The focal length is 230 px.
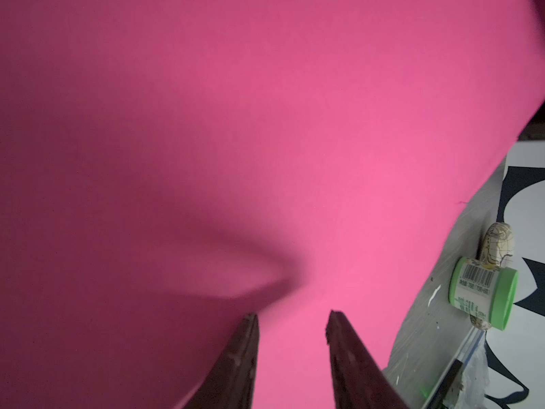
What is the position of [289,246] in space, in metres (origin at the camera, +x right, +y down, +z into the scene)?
(0.007, 0.016, 0.096)

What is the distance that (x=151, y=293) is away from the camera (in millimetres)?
75

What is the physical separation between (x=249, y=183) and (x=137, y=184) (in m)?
0.032

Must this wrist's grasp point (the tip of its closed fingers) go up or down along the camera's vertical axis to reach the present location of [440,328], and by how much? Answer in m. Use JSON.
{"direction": "down", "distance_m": 0.101}

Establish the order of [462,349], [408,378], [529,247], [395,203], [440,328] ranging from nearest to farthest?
[395,203] < [408,378] < [440,328] < [462,349] < [529,247]

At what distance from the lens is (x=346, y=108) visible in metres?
0.082

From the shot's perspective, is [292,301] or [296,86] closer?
[296,86]

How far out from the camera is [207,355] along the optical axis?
0.089m

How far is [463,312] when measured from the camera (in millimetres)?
343

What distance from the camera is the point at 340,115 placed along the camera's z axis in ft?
0.267

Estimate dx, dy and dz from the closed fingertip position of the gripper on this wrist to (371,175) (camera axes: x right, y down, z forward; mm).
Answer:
(37, -60, 2)

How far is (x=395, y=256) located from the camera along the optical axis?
13.7cm

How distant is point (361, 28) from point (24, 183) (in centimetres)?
10.2

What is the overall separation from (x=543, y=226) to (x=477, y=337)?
244 mm

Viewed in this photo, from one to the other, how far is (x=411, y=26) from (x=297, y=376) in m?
0.156

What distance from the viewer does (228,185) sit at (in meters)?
0.075

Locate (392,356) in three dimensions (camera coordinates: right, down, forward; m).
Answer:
(0.105, 0.124, 0.196)

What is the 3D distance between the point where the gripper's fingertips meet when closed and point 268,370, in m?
0.027

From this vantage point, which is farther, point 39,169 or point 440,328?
point 440,328

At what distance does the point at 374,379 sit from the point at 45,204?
92mm

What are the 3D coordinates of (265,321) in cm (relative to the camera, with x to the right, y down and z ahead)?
(-0.3, 4.7, 10.1)

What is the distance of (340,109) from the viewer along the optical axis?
0.264 feet

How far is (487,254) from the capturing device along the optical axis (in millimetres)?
332

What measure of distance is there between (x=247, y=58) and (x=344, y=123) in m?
0.040

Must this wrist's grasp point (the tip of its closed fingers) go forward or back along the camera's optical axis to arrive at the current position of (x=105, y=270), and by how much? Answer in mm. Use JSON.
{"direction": "back", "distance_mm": 28}

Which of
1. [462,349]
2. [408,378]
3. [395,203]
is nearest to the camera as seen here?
[395,203]

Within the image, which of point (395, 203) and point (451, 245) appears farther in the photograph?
point (451, 245)
